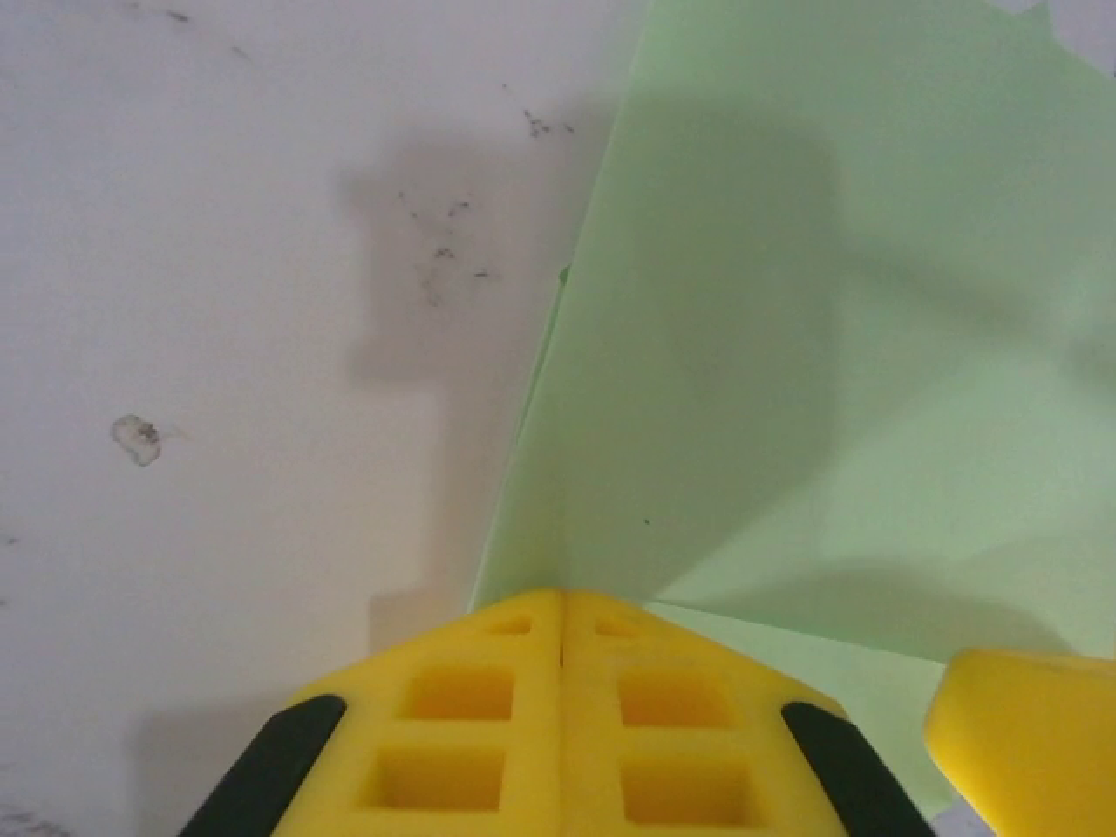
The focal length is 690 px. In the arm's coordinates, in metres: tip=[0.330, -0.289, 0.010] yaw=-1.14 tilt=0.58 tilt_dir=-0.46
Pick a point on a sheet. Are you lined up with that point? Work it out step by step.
Sheet: at (785, 349)
Where the gripper would land: (562, 628)
Gap right in the picture ≈ 0.034 m
Gap up in the picture ≈ 0.038 m
Picture right, in the arm's axes = (cos(yaw), sin(yaw)) = (cos(-1.14), sin(-1.14)) = (0.418, -0.909)
Picture up, in the arm's axes = (-sin(yaw), cos(yaw)) = (0.909, 0.418)
Move = gap right × picture right + gap up × picture up = 0.034 × (0.418, -0.909) + 0.038 × (0.909, 0.418) = (0.049, -0.015) m
Goal = tip + move = (0.330, -0.289) + (0.049, -0.015) = (0.379, -0.304) m
Length of the move = √(0.049² + (-0.015)²) = 0.051 m
Lined up (within 0.02 m)? 0.051 ≥ 0.02, so no
